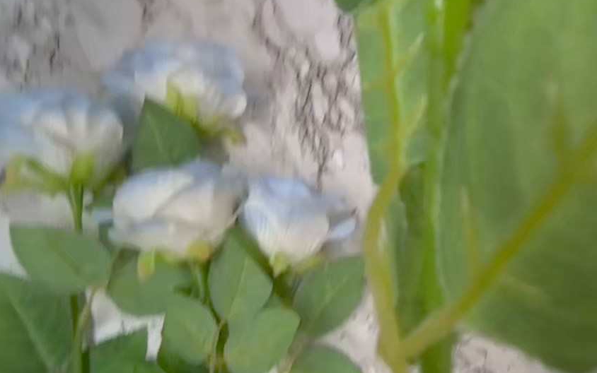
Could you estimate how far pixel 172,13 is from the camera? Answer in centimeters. Roughly 44.1 cm.
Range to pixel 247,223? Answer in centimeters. Approximately 29.6 cm.
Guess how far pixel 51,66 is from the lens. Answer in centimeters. 41.2 cm, roughly.
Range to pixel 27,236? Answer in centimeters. Its depth is about 32.1 cm.
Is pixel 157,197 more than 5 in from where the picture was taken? yes
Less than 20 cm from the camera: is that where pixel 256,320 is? no
